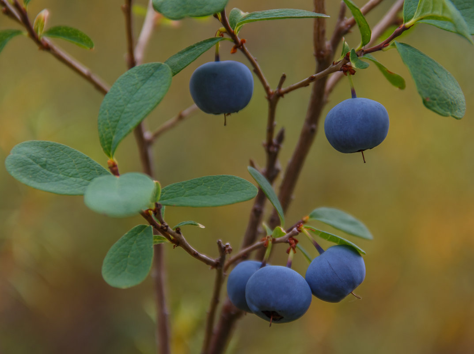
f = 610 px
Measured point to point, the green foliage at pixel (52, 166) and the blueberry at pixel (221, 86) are 29mm apart.
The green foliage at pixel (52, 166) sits 87mm from the camera.
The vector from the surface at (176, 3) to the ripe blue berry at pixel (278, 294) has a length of 44mm.
